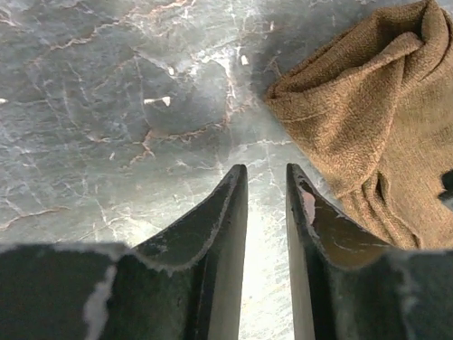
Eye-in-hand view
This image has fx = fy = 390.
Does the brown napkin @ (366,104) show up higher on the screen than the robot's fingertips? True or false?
True.
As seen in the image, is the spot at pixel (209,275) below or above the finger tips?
In the image, the spot at pixel (209,275) is below the finger tips.
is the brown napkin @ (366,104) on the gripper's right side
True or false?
True.
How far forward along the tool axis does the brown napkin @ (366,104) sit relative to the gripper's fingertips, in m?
It's 0.019 metres.
